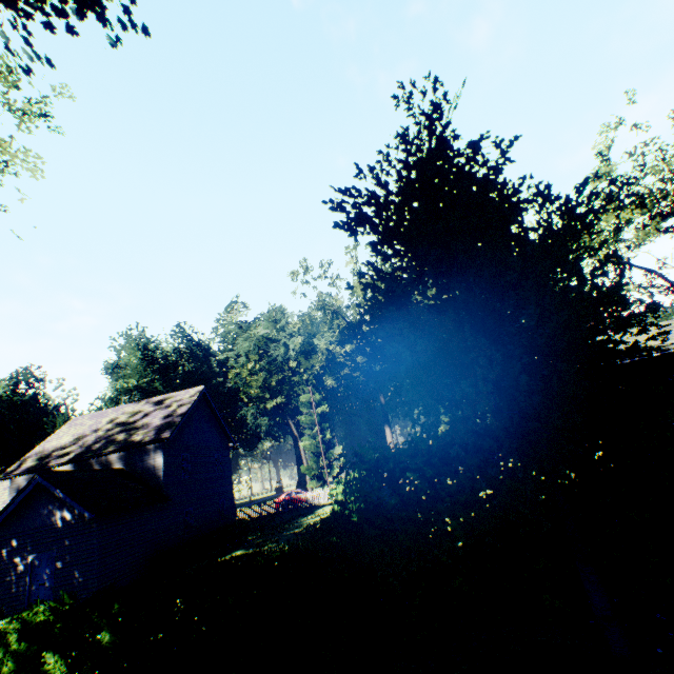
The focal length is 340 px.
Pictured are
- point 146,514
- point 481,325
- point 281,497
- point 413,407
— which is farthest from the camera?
point 281,497

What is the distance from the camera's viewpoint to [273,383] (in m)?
60.5

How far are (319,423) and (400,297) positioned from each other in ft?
168

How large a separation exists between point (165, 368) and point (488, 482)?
61.0 meters

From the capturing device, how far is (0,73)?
15.3 metres

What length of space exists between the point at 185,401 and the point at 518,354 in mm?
25393

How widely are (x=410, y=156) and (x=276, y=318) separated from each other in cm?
6184

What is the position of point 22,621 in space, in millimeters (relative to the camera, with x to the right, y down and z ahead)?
(-5367, 4864, 5754)

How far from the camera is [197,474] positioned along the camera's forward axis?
24.3m

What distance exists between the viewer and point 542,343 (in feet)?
14.9

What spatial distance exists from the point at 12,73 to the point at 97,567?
22.6 m

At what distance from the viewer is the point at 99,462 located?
21.2 metres

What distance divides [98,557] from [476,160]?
20.2m

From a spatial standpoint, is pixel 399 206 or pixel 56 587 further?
pixel 56 587

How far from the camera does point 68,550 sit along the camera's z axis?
15.0 metres

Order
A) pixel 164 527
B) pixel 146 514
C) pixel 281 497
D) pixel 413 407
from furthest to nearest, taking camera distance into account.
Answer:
pixel 281 497
pixel 164 527
pixel 146 514
pixel 413 407

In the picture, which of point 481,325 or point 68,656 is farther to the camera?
point 68,656

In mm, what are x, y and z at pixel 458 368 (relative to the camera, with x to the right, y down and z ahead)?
(1820, 465, 5043)

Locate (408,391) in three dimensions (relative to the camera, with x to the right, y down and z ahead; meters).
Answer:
(1.24, 0.95, 5.89)

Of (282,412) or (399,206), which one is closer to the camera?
(399,206)

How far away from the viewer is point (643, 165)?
26.6m

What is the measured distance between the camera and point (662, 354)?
49.5 ft

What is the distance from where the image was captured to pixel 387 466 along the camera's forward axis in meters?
6.06
